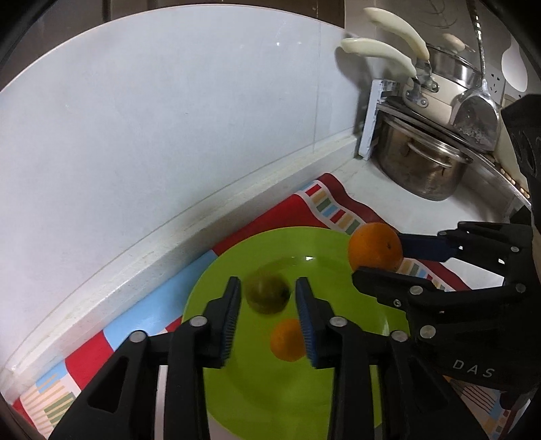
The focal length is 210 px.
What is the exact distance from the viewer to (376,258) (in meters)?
0.11

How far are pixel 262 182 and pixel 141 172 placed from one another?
141 millimetres

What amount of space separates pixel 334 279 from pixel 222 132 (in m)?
0.18

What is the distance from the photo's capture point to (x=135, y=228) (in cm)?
15.9

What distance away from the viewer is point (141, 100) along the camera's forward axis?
10.4 cm

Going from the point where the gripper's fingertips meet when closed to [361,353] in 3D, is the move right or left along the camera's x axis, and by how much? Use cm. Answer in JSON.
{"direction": "right", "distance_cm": 3.2}

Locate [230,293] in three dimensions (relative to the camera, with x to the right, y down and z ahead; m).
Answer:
(-0.019, 0.033, 0.102)

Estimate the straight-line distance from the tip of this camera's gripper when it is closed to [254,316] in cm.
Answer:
6.5

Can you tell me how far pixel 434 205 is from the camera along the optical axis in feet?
0.93

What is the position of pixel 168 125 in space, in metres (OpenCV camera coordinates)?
(-0.076, -0.081, 0.132)

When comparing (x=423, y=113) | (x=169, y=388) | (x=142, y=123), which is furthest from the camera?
(x=423, y=113)

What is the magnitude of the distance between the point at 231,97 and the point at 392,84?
33.9 cm

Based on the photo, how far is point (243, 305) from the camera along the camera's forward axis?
0.18 meters

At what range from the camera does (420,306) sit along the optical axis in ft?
0.22

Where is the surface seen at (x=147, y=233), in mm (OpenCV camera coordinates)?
(-112, 4, 172)

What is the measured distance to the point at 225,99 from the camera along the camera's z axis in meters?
0.15

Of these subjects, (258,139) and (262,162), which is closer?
(258,139)

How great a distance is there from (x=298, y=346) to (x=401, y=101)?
16.14 inches

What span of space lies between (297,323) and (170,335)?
0.344 ft

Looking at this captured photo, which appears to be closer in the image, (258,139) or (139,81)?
(139,81)

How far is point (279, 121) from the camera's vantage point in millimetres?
213

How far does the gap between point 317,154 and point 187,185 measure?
7.83 inches

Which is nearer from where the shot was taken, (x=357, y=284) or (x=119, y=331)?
(x=357, y=284)

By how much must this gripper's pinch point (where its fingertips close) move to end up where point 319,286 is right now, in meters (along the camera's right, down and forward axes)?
(0.051, 0.022, 0.065)

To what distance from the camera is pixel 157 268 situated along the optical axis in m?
0.18

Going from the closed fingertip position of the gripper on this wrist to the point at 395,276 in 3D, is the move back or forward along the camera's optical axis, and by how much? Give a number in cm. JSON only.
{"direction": "back", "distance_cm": 3.5}

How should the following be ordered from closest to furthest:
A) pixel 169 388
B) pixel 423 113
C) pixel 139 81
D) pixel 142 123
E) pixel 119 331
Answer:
pixel 169 388 → pixel 139 81 → pixel 142 123 → pixel 119 331 → pixel 423 113
